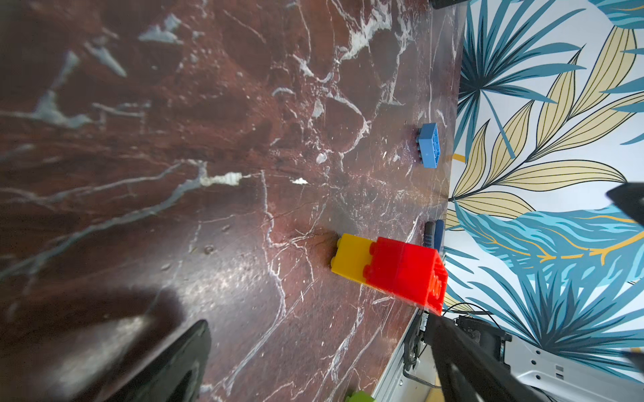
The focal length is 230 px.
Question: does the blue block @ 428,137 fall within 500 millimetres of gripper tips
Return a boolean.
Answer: True

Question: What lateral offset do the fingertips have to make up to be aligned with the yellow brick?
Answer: 24 millimetres right

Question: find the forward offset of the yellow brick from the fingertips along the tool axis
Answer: 78 millimetres

